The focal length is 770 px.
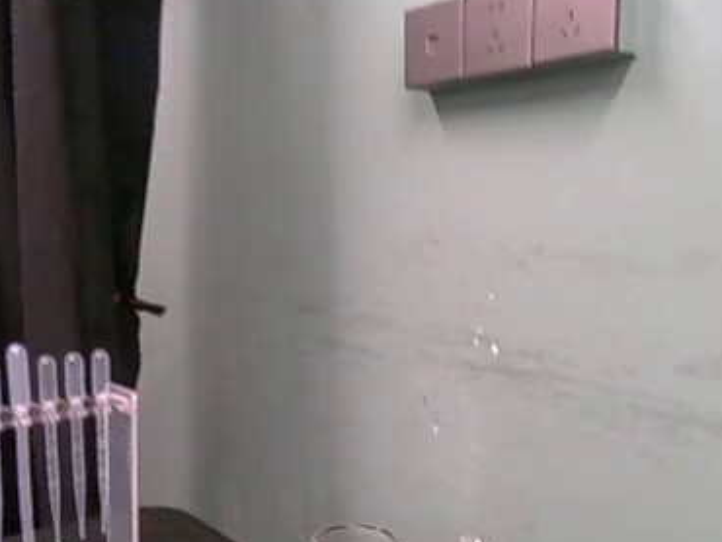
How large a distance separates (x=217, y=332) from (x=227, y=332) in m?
0.030

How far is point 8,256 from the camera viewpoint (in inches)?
39.77

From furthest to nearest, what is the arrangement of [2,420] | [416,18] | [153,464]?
[153,464], [416,18], [2,420]

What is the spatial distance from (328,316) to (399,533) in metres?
0.316

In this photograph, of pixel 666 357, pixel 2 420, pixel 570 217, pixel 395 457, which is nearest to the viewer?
pixel 2 420

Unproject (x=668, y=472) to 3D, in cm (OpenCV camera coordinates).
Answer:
(29.2, 19.3, 73.8)

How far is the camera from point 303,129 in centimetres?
113.6

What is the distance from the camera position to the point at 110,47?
1.126m

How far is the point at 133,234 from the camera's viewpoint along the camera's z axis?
49.53 inches

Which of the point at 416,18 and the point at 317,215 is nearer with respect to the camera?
the point at 416,18

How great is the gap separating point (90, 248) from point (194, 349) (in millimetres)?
421

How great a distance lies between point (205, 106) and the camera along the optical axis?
1.333 metres

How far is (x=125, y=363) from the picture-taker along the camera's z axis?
4.317 feet

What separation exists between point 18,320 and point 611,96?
78.0 cm

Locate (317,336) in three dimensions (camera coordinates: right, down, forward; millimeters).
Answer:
(-66, 97, 1126)

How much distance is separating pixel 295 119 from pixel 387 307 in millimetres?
328

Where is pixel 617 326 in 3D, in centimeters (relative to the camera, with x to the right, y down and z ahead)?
(25.3, 5.6, 77.6)

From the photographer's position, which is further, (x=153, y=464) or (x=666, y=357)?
(x=153, y=464)

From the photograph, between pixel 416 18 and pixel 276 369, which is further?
pixel 276 369

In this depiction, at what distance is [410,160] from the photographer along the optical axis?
3.217 feet

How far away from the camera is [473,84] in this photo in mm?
899

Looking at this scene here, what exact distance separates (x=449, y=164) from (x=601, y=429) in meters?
0.350

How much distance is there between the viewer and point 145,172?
1.244 m
